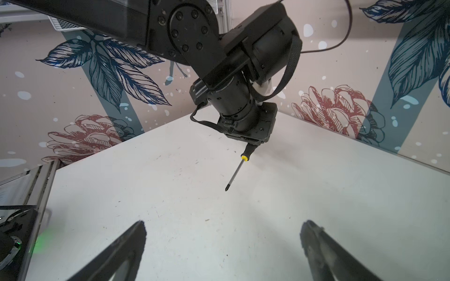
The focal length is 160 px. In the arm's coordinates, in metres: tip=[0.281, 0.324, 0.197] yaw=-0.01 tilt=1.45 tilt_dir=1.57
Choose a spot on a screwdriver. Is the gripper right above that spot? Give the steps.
Screwdriver: pixel (246, 156)
Spot straight below the gripper: below the image
Offset right in the image ~ 0.038 m
Offset up in the image ~ 0.194 m
Image right, in the arm's axes = (cos(yaw), sin(yaw)) = (cos(-0.01), sin(-0.01)) = (1.000, -0.010)
Image up, in the arm's axes = (-sin(yaw), cos(yaw)) = (0.010, 1.000)
Move = offset right * image right + offset up * image up = 0.038 * (1.000, -0.010) + 0.194 * (0.010, 1.000) = (0.040, 0.194) m
Goal = tip + move = (0.281, 0.324) + (0.040, 0.194) = (0.321, 0.518) m
Length of the move = sqrt(0.040**2 + 0.194**2) = 0.198 m
Lined up (within 0.02 m)? 0.198 >= 0.02, so no
